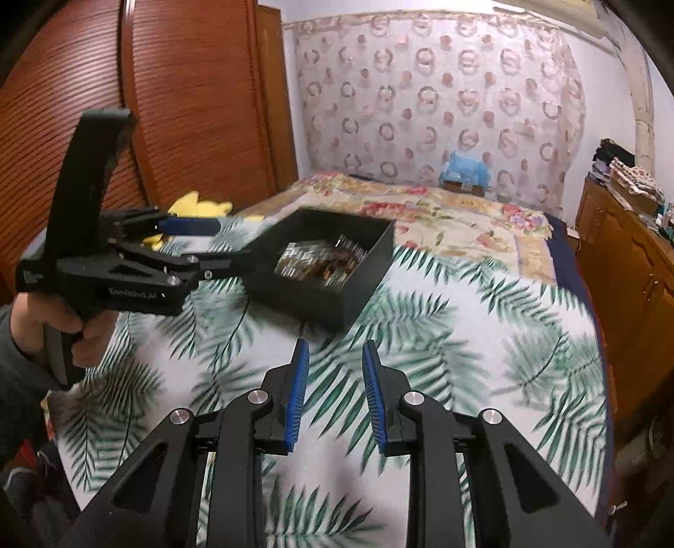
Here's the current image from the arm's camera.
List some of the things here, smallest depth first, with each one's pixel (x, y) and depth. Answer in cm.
floral blanket: [472, 337], 21.3 cm
floral blanket: [440, 222], 101.3 cm
blue plastic bag: [459, 169], 163.9 cm

